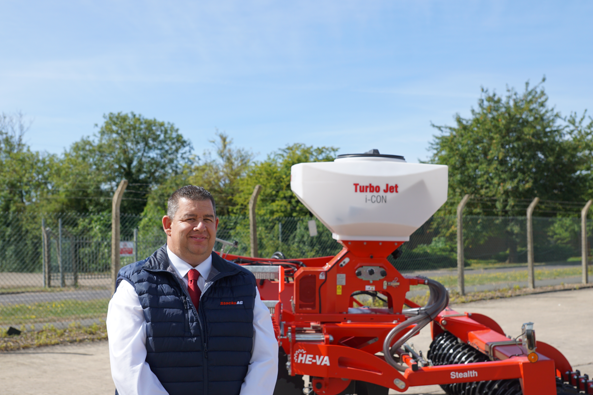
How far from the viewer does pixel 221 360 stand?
2060 mm

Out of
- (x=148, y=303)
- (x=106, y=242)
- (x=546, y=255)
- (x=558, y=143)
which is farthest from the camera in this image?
(x=558, y=143)

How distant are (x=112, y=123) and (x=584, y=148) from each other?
3349 centimetres

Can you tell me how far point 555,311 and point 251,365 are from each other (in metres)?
9.42

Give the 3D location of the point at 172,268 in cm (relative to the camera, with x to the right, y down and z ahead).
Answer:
(-52, 29, 215)

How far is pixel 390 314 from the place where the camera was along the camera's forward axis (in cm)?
451

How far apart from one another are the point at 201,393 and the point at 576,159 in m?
27.6

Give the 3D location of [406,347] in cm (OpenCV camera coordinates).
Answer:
(91, 125, 434)

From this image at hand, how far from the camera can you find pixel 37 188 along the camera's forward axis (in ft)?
117

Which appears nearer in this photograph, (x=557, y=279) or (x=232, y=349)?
(x=232, y=349)

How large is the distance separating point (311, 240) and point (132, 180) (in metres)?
32.3

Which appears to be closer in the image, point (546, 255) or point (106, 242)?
point (106, 242)

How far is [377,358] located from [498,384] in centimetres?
107

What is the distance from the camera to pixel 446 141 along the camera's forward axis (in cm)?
2784

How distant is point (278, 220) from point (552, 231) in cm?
815

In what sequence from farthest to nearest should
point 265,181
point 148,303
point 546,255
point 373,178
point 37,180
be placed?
point 37,180 → point 265,181 → point 546,255 → point 373,178 → point 148,303

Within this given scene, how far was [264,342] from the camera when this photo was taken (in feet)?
7.21

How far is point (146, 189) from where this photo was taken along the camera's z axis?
39809mm

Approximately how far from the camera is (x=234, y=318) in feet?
6.92

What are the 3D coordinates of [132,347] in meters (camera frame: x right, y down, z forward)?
(-0.62, 0.57, 1.96)

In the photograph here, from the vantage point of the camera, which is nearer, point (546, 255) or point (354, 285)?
point (354, 285)

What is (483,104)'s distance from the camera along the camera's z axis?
1078 inches

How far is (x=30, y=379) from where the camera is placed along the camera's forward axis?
18.1 ft
